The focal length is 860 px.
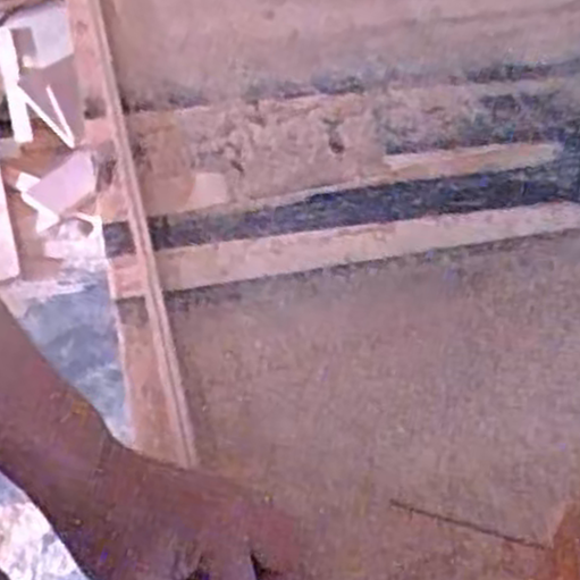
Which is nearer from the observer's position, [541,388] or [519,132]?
[541,388]

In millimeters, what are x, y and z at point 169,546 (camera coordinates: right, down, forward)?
(-61, 131, 459)

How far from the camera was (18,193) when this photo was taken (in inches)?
65.06

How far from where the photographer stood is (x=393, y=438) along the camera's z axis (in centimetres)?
55.0

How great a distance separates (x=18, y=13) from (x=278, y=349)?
1.354 meters

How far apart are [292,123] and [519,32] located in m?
0.223

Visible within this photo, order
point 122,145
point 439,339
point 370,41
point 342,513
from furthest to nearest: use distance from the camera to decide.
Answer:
point 370,41 > point 122,145 > point 439,339 > point 342,513

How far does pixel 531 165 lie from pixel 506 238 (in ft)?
0.273

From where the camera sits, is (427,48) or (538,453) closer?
(538,453)

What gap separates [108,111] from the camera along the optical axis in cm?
71.5

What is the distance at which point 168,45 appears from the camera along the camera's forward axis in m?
0.770

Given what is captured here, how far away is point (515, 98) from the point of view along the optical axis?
71.5 cm

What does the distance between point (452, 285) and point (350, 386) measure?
4.29 inches

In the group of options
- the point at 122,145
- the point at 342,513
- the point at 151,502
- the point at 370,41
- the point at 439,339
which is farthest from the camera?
the point at 370,41

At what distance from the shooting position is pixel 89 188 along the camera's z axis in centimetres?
158.0

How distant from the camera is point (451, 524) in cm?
51.9

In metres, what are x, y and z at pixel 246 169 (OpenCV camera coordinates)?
(-0.034, -0.095, 0.683)

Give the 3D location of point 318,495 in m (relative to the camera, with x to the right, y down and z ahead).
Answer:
(0.018, 0.124, 0.531)

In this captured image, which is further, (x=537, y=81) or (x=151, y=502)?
(x=537, y=81)

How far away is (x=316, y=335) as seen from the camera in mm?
596

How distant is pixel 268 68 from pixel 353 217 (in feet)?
0.567

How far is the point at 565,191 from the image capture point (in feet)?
2.164

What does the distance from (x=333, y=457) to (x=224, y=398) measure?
0.081m
